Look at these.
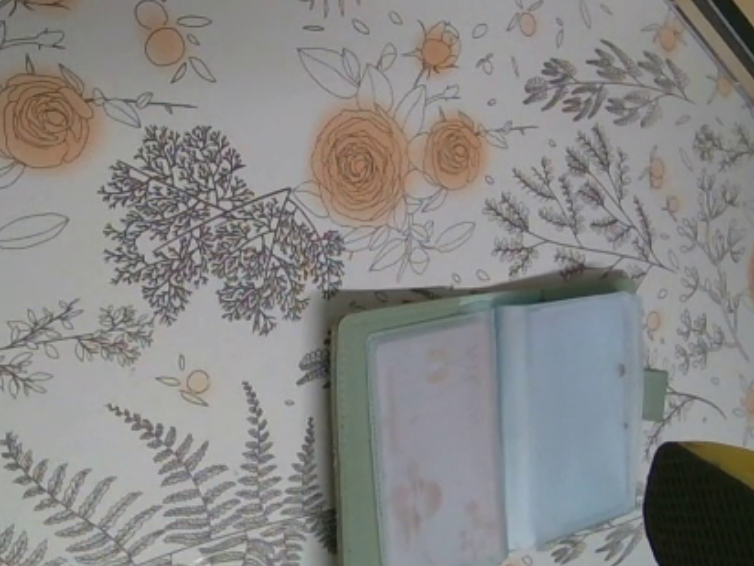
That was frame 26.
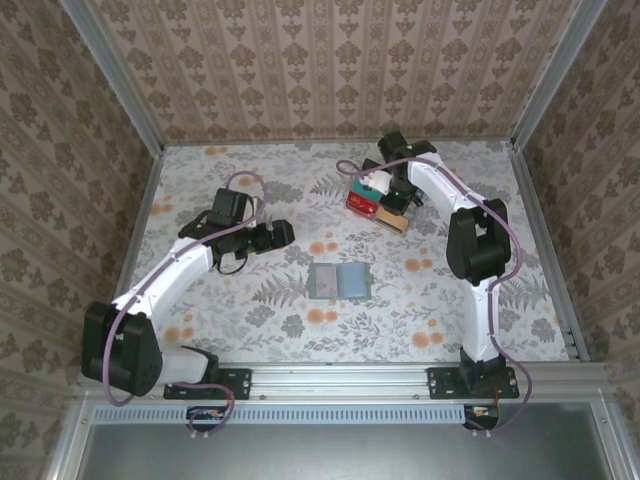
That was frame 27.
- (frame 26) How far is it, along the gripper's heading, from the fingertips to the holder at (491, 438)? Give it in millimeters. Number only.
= 133
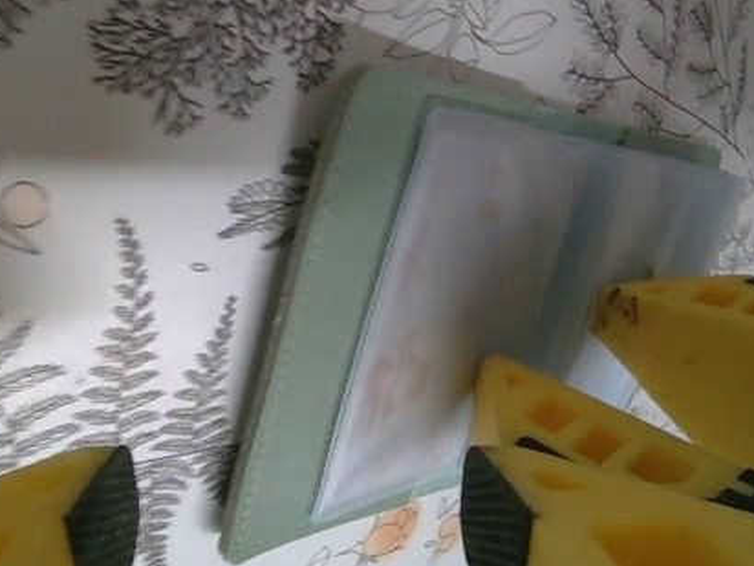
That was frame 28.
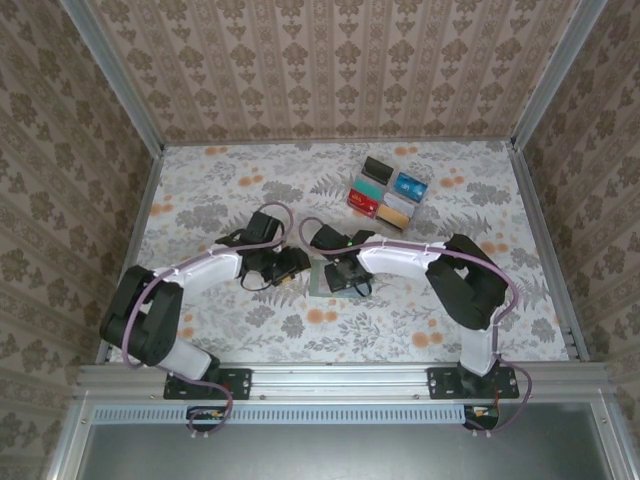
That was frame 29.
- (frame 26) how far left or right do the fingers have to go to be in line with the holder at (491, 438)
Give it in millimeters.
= right by 74
